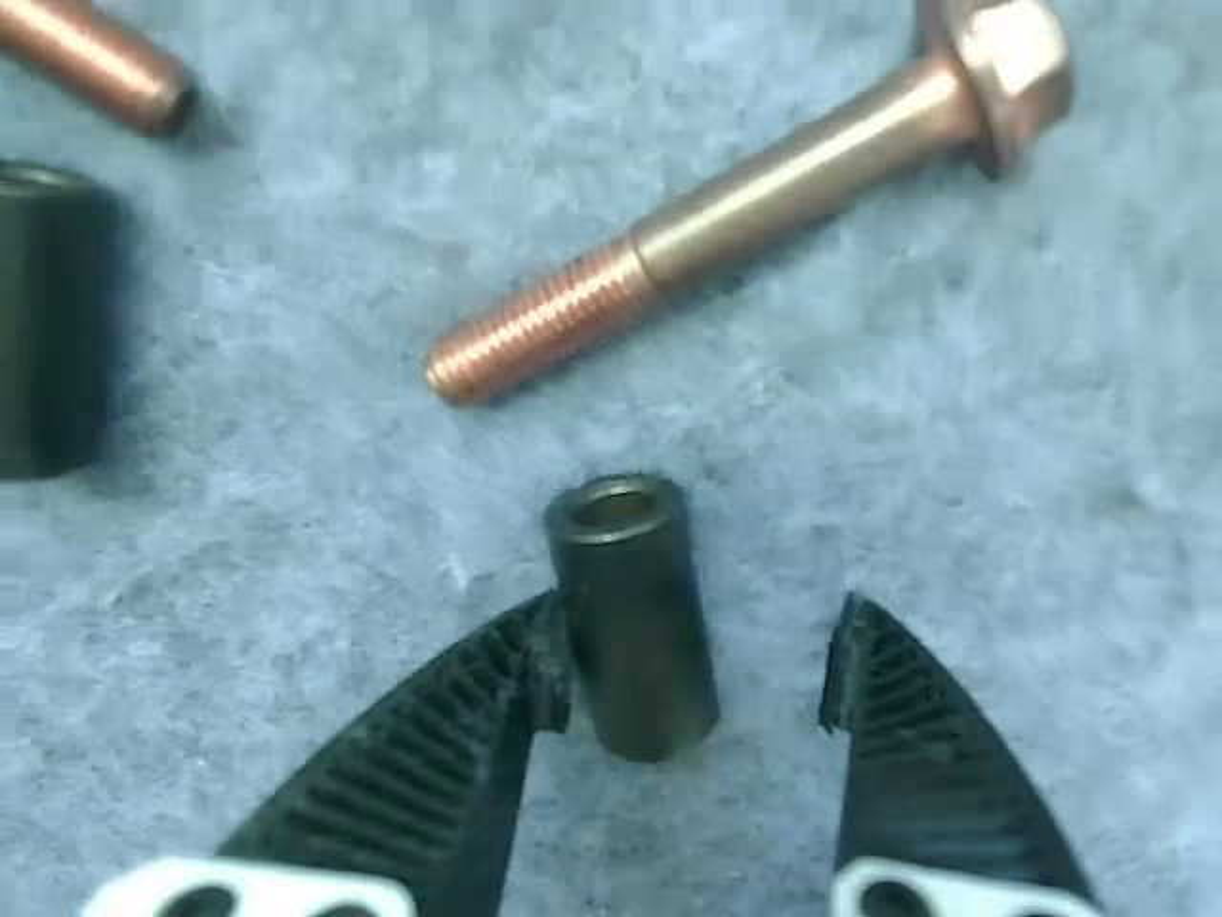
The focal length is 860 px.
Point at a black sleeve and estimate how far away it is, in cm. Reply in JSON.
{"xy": [631, 616], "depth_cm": 10.5}
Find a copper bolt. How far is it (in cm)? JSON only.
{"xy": [764, 191], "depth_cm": 9.1}
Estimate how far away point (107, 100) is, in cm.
9.3
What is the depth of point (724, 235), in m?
0.09
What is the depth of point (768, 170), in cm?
9.1
